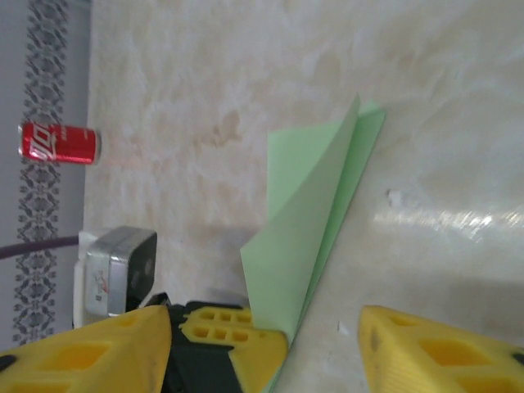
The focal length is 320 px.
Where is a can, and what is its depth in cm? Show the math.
Pixel: (59, 142)
Opposite edges: (56, 161), (60, 125)
Size in the image = sqrt((60 - 56)^2 + (161 - 125)^2) = 36 px
Actual size: about 6.2 cm
Distance from the camera = focal length * actual size / size in the image = 320 * 6.2 / 36 = 55.1 cm
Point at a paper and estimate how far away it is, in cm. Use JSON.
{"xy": [315, 221], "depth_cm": 17.5}
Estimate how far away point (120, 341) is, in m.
0.070
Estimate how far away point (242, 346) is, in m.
0.181
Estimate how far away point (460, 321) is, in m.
0.134
